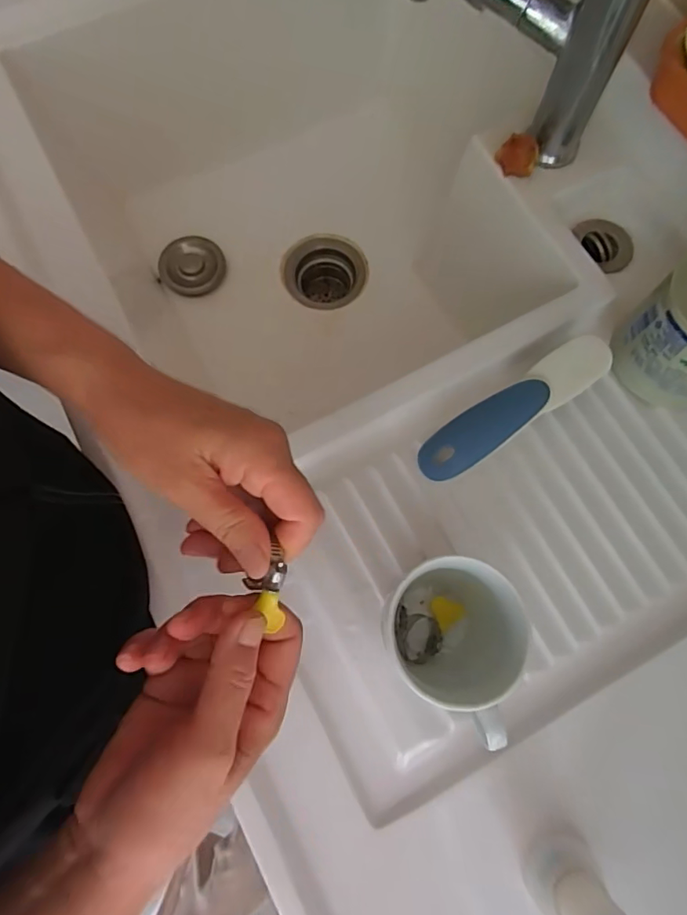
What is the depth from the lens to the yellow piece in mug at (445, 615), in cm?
36.5
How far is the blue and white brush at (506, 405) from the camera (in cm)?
39.9
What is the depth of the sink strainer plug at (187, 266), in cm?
66.5
